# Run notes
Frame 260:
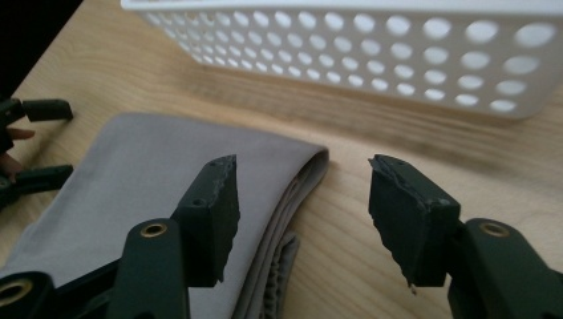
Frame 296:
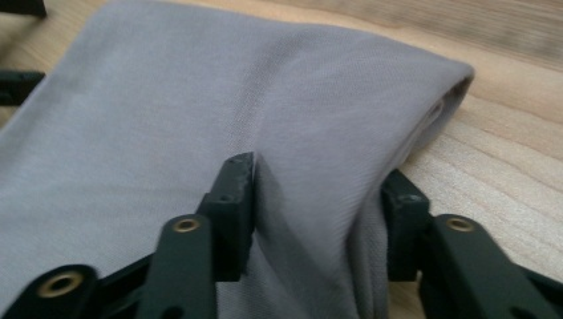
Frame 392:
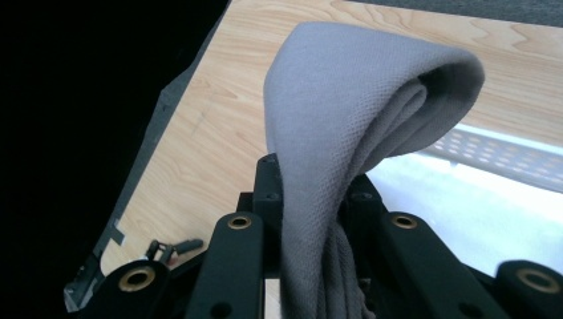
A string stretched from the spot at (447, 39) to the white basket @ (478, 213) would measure 21 cm.
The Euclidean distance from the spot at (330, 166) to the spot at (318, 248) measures 2 cm.
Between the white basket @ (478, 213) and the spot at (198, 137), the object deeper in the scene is the spot at (198, 137).
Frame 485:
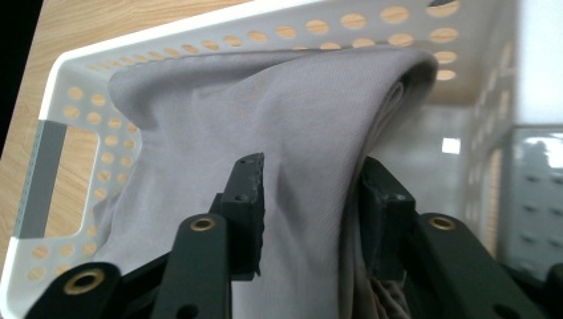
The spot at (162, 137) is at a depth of 21 cm.
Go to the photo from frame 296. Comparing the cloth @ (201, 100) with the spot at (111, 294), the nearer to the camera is the spot at (111, 294).
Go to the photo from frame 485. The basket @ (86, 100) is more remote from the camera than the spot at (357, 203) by 12 cm.
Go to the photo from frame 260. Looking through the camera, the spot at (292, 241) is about 16 cm away.
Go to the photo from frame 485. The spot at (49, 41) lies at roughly 40 cm from the camera.
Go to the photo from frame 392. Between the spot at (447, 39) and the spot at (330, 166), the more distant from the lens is the spot at (447, 39).
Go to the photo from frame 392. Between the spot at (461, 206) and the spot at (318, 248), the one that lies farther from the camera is the spot at (461, 206).
